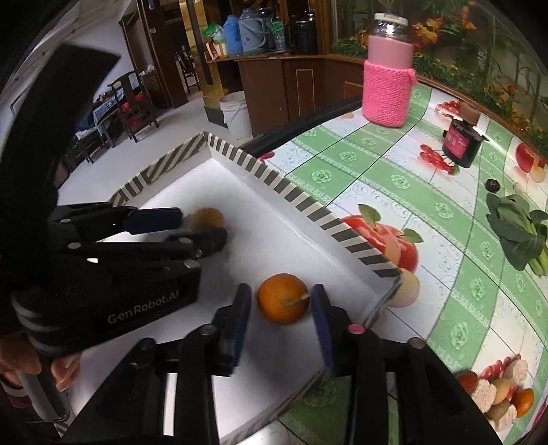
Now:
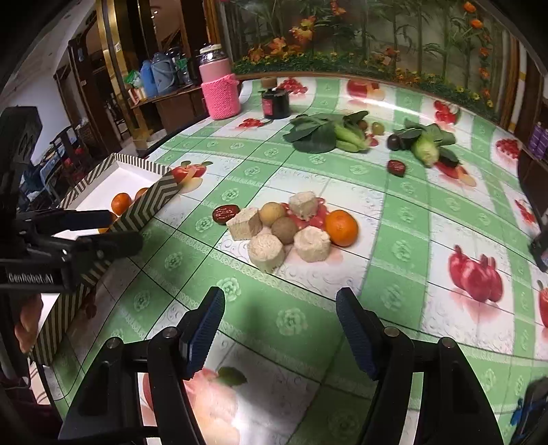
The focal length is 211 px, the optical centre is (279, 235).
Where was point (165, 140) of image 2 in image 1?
[299, 130]
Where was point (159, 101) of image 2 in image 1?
[242, 60]
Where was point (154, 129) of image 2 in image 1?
[230, 89]
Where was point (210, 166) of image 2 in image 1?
[421, 248]
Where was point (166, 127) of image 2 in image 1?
[246, 90]
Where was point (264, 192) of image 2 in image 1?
[489, 341]
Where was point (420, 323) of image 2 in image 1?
out of view
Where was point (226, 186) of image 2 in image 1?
[456, 318]
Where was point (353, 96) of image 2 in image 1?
[520, 163]
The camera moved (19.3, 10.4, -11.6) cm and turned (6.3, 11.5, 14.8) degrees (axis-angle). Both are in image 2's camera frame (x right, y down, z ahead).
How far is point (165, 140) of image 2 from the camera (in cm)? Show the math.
In image 1: (299, 130)
Lens distortion: too large to triangulate
Depth by eye ≈ 38.6 cm
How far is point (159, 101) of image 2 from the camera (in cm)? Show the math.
In image 1: (242, 60)
Lens distortion: too large to triangulate
Depth by eye ≈ 117.7 cm
